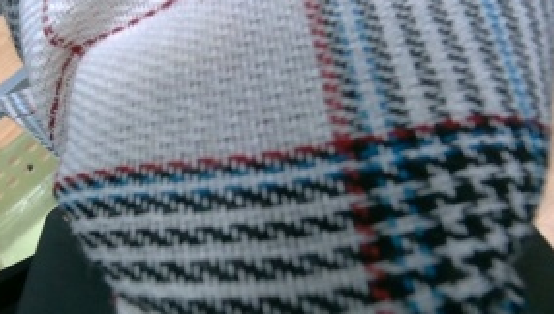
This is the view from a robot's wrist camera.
Question: Range to the spot at (33, 190)?
Answer: 29.6 centimetres.

Question: Check: the spot at (551, 237) nearer than 10 centimetres to camera? Return a boolean.
Answer: False

Question: please estimate depth for the spot at (26, 159)
Answer: 27.5 centimetres.

Question: what is distance between the spot at (33, 190) and the spot at (30, 218)
Answer: 2.0 centimetres.

Question: From where this photo was taken, how far away is the spot at (30, 218)?
Answer: 29.1 centimetres.

